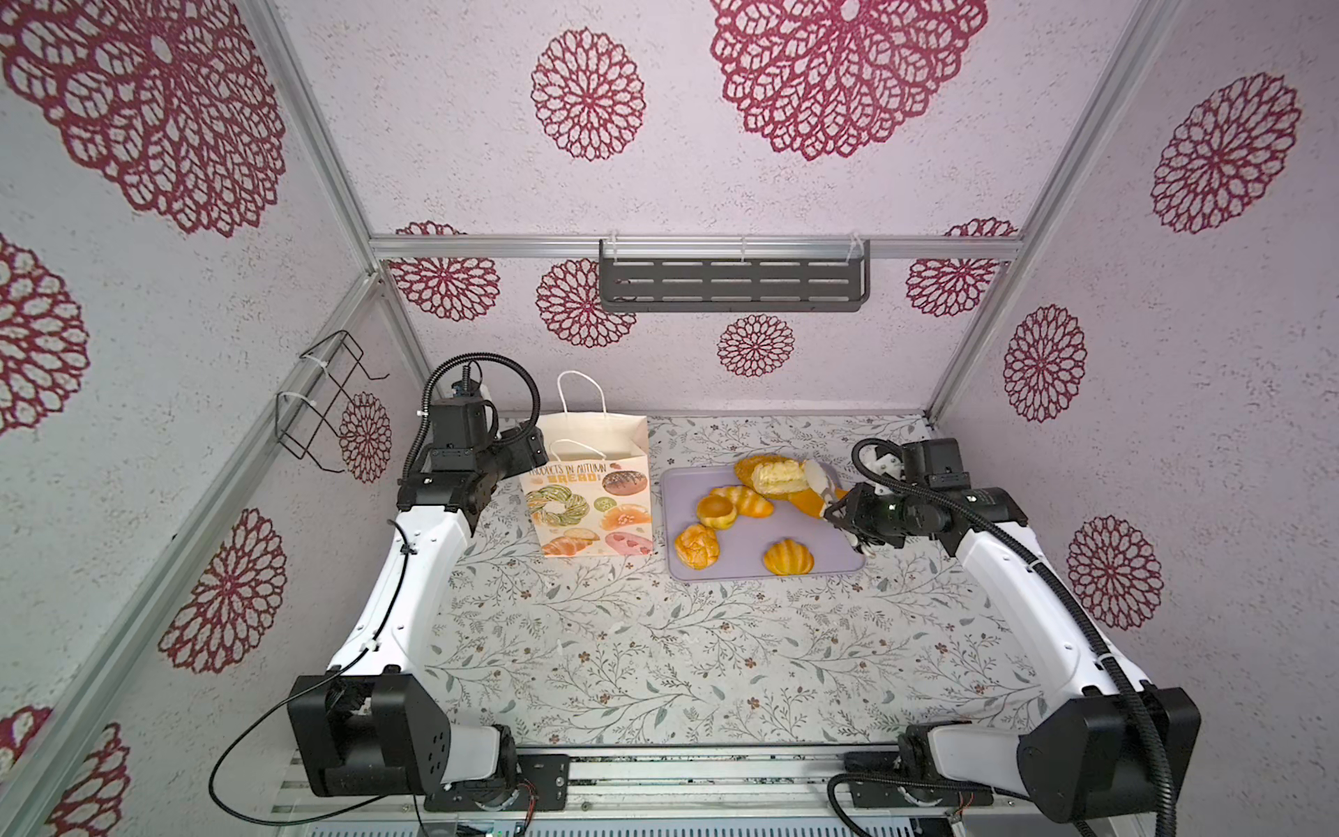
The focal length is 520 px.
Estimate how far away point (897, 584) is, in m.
0.964
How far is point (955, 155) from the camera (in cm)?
84.7
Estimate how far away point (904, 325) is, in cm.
111.1
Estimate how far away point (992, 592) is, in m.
0.524
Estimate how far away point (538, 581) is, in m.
0.967
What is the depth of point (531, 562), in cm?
99.4
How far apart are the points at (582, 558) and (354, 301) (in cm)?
60.7
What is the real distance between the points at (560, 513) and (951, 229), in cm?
87.1
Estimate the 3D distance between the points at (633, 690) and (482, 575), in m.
0.359
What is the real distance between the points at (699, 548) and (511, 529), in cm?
38.0
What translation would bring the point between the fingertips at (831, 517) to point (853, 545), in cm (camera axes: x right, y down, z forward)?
0.7, 3.2, -8.0
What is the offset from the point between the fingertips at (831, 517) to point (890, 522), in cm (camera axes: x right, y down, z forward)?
3.6, -0.6, -13.4
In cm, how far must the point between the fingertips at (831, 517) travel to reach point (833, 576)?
20.1
